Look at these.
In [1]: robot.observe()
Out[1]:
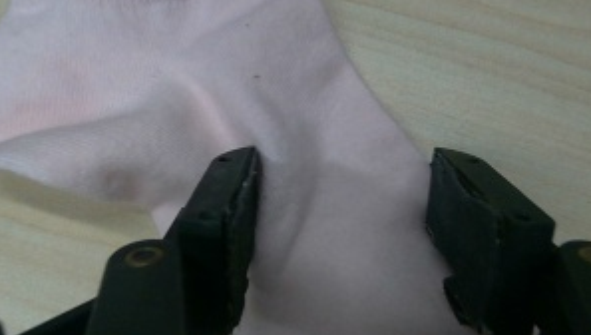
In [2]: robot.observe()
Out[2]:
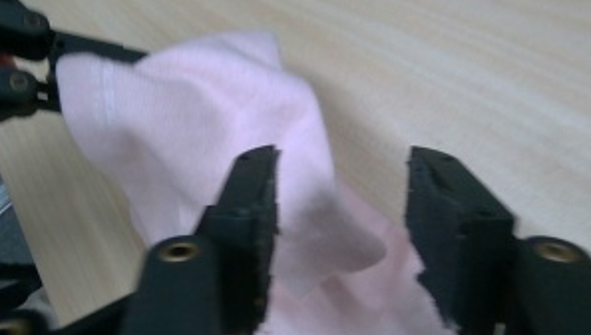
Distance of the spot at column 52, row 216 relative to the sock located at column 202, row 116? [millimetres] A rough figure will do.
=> Approximately 148 millimeters.
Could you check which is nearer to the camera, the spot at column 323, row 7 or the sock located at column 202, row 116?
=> The sock located at column 202, row 116.
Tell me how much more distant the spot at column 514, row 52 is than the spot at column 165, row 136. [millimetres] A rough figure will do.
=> Approximately 55 millimeters.
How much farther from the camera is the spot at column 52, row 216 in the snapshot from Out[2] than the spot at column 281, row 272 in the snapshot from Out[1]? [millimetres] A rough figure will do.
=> 127 millimeters.
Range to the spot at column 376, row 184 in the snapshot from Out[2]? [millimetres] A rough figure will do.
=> Approximately 174 millimeters.
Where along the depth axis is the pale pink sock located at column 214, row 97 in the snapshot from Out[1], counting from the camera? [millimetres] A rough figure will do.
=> Approximately 110 millimeters.
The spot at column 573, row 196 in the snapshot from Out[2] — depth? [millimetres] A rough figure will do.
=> Approximately 146 millimeters.
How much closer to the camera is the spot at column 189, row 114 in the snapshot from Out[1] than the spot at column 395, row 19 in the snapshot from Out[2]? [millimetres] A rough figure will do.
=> 108 millimeters.
